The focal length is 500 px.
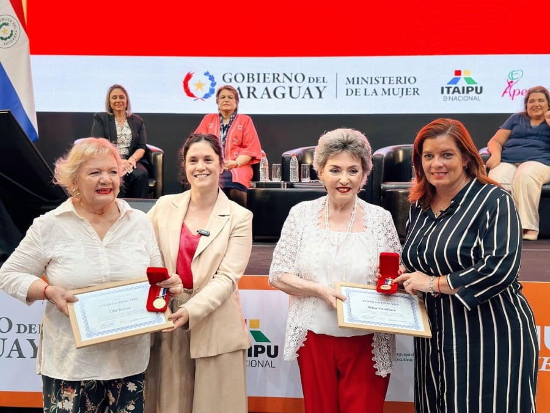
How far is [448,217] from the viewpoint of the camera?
196cm

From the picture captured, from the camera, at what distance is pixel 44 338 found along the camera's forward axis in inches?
73.5

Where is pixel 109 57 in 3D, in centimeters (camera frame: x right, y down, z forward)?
(-209, -189, 631)

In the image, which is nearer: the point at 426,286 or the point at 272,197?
the point at 426,286

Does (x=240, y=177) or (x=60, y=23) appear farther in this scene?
(x=60, y=23)

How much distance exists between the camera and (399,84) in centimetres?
616

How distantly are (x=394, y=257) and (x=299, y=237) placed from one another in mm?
428

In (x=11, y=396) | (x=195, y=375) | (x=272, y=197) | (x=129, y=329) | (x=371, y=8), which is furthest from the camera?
(x=371, y=8)

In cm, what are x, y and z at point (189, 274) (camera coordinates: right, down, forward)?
(-36, 28, 208)

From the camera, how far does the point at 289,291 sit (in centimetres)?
210

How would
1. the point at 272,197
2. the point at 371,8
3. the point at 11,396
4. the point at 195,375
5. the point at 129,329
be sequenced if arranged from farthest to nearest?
the point at 371,8 > the point at 272,197 > the point at 11,396 > the point at 195,375 > the point at 129,329

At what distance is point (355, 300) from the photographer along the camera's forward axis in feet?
6.35

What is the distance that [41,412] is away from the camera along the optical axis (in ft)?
9.95

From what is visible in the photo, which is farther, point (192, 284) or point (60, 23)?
point (60, 23)

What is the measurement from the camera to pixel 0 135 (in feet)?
10.3

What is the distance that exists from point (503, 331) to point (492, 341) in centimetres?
5

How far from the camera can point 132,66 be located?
20.7 feet

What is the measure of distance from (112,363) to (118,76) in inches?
204

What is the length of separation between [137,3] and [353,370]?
5695mm

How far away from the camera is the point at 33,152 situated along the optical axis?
10.6 feet

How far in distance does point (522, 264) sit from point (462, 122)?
9.91 feet

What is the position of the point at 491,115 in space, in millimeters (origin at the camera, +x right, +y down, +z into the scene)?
(2674, -1127, 6180)

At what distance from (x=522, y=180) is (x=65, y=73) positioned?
5.53m
